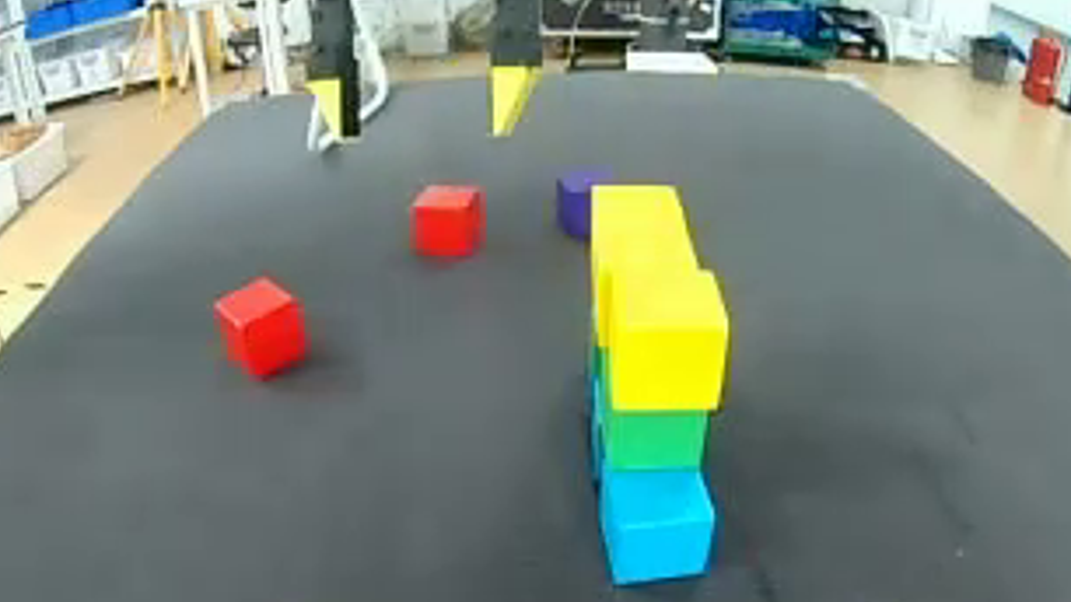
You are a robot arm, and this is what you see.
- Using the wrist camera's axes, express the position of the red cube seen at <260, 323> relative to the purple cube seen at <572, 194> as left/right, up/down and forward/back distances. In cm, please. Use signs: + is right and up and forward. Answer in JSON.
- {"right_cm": -13.3, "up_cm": -7.9, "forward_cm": -10.5}
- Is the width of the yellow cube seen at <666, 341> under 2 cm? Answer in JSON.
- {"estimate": false}
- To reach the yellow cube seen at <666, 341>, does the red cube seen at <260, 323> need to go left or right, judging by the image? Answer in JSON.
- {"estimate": "right"}
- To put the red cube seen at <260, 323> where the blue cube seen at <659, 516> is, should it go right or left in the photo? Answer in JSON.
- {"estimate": "right"}
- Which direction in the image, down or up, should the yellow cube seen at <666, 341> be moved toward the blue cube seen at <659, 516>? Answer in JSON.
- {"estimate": "down"}
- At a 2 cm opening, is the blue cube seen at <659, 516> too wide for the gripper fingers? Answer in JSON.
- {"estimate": true}
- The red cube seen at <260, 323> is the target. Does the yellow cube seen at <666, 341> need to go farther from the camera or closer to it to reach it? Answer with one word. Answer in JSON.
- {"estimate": "farther"}
